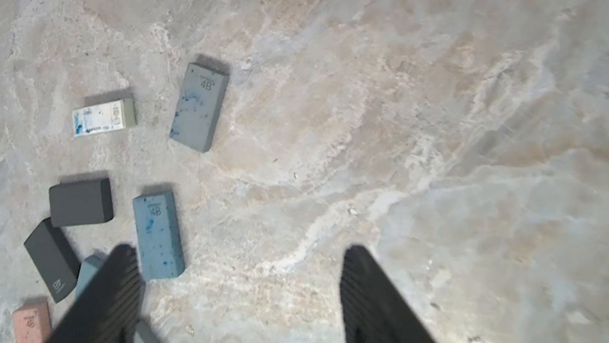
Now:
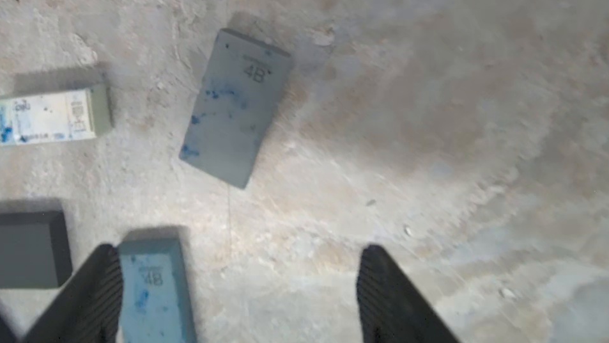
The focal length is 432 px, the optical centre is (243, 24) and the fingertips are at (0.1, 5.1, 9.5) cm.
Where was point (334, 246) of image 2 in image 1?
[256, 189]
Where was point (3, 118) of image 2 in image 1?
[77, 119]
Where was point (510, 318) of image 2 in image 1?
[355, 227]
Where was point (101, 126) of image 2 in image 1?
[129, 122]
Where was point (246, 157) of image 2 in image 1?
[204, 135]
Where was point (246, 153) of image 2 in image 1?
[204, 132]
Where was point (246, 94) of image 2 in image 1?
[202, 97]
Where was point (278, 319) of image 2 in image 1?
[228, 238]
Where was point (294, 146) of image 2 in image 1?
[233, 129]
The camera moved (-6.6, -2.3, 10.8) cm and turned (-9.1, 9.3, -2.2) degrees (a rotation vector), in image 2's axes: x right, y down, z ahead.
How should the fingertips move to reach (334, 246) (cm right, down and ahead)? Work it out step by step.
In image 1: (256, 189)
Lens distortion: small
With the camera's turn undone = (256, 189) rotated by (9.1, -9.3, 2.2) degrees = (182, 114)
Shift in x = 182 − 334 = -152 px
Pixels from centre = 182 − 243 = -61 px
Depth = (focal length × move right − pixels from centre × move ahead) ÷ shift = (432 × (-6.6) − (-61) × 10.8) ÷ (-152) = (-2851.2 − (-658.8)) ÷ (-152) = -2192.4 ÷ (-152) = 14.4 cm
Right of the camera ≈ 3.1 cm
Down from the camera ≈ 6.9 cm
Offset = (right, down, depth) − fingertips = (3.1, 6.9, 14.4) − (0.1, 5.1, 9.5) = (3.0, 1.8, 4.9) cm
Is that point where the fingertips would close? no
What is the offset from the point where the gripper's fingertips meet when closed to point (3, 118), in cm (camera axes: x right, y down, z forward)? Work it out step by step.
In image 1: (77, 119)
Lens distortion: small
With the camera's turn undone = (77, 119) rotated by (9.1, -9.3, 2.2) degrees = (-7, 45)
Shift in y = 45 − 118 = -73 px
Pixels from centre = 45 − 24 = 21 px
Depth = (focal length × move down − pixels from centre × move ahead) ÷ shift = (432 × (-2.3) − 21 × 10.8) ÷ (-73) = (-993.6 − 226.8) ÷ (-73) = -1220.4 ÷ (-73) = 16.7 cm
Right of the camera ≈ -9.2 cm
Down from the camera ≈ 3.4 cm
Offset = (right, down, depth) − fingertips = (-9.2, 3.4, 16.7) − (0.1, 5.1, 9.5) = (-9.3, -1.7, 7.2) cm
Is that point where the fingertips would close? no
